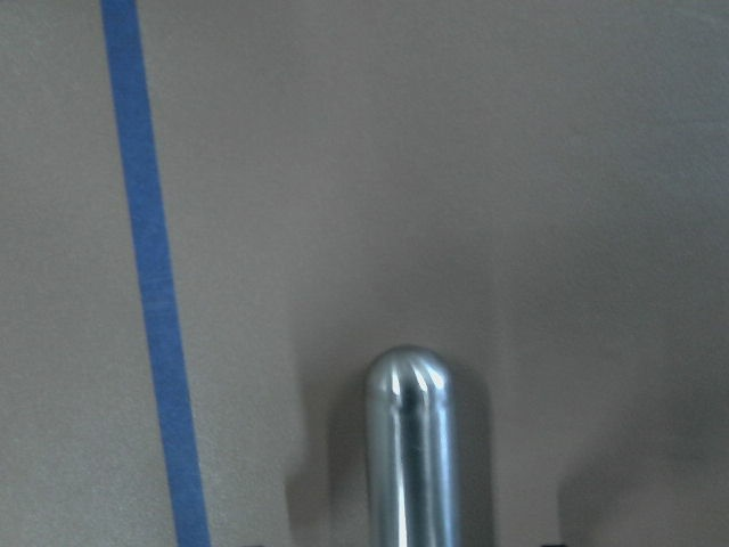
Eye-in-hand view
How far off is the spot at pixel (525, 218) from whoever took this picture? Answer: 5.8 inches
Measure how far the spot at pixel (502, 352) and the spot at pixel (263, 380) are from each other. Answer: 2.7 inches
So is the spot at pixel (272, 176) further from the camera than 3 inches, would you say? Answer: Yep
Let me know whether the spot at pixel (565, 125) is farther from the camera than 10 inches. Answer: Nope
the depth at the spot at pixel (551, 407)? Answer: 6.0 inches
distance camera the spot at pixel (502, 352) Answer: 6.0 inches
